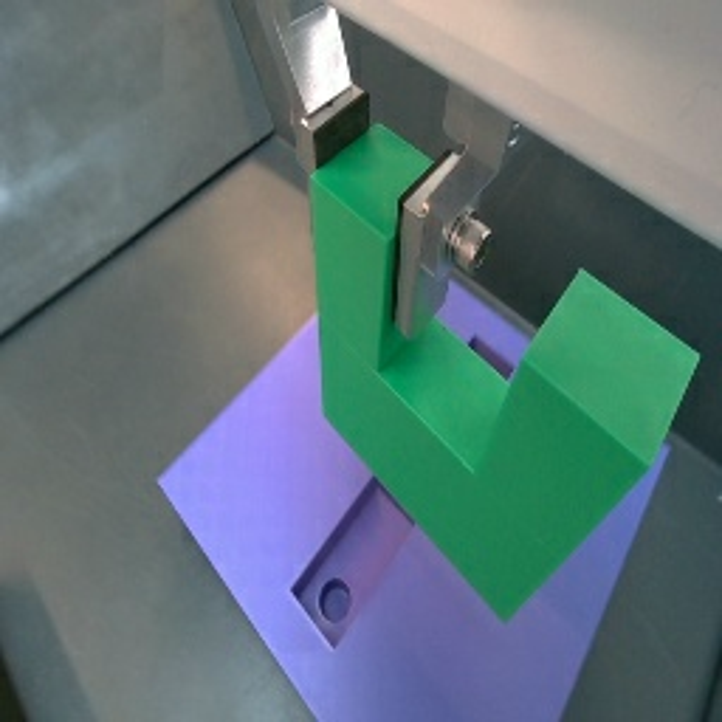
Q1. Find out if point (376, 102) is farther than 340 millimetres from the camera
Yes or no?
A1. Yes

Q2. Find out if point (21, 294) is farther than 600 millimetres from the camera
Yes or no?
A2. No

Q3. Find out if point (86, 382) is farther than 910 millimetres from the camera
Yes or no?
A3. No

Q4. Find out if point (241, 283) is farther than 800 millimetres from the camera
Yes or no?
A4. No

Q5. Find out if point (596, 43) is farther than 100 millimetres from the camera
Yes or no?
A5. No

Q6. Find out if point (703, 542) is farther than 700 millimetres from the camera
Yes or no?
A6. No

